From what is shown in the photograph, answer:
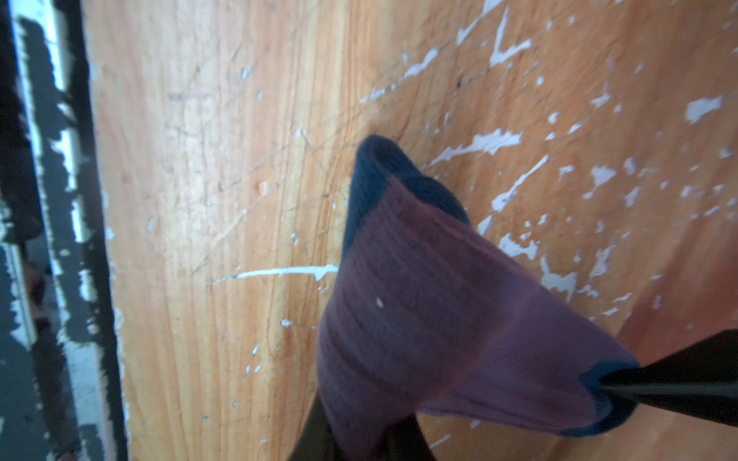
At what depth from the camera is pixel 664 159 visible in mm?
119

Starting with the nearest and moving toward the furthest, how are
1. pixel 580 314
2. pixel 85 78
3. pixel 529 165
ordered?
pixel 85 78 < pixel 529 165 < pixel 580 314

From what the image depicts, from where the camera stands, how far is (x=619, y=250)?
131 millimetres

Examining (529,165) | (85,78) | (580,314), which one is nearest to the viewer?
(85,78)

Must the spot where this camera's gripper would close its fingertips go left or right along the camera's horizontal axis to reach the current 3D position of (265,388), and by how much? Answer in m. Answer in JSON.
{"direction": "left", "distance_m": 0.040}

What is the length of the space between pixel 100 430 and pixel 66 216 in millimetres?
84

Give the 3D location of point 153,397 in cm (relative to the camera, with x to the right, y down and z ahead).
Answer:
(-8.1, 6.3, 10.0)

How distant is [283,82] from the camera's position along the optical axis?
0.257ft

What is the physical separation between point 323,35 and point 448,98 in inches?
1.79

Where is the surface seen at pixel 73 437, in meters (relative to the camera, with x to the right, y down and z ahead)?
(-0.114, 0.079, 0.102)

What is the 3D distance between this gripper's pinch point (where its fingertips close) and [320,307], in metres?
0.026

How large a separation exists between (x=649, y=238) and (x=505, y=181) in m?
0.097

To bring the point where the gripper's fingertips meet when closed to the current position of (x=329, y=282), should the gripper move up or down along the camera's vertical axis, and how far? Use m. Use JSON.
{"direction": "up", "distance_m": 0.029}

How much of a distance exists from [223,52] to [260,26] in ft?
0.041

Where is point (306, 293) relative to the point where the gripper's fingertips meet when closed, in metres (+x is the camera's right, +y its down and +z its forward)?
(-0.020, -0.025, 0.006)

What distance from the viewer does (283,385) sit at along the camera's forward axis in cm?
11.1

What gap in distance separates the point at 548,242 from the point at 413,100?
0.089 meters

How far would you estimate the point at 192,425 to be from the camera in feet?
0.354

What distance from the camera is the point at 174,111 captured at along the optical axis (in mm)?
75

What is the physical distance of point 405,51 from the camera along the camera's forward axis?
0.083 metres

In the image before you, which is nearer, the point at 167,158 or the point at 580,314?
the point at 167,158

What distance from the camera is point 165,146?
0.077 m

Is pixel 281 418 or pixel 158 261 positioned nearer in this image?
pixel 158 261

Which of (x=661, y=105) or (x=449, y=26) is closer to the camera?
(x=449, y=26)

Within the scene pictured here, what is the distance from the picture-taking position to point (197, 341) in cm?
9.7

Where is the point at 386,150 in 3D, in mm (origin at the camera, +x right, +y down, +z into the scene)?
(9, -24, 89)
